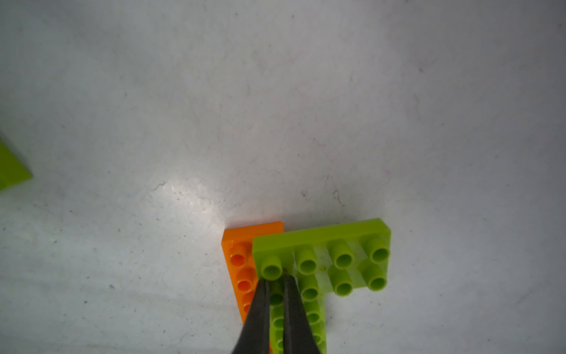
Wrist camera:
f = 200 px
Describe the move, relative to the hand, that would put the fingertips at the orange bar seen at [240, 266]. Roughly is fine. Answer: 19 millimeters left, 9 millimeters up, 6 millimeters forward
